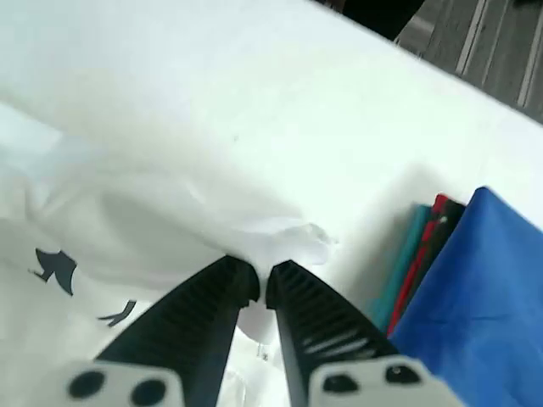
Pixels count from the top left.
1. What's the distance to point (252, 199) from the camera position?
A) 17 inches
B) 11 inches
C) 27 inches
B) 11 inches
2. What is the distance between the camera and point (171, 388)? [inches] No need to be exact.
3 inches.
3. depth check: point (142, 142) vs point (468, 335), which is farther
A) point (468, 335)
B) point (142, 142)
B) point (142, 142)
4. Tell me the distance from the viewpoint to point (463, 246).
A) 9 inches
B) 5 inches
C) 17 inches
A) 9 inches
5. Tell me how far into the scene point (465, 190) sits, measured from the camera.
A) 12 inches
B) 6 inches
A) 12 inches
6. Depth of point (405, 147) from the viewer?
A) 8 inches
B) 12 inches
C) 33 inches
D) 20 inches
B) 12 inches
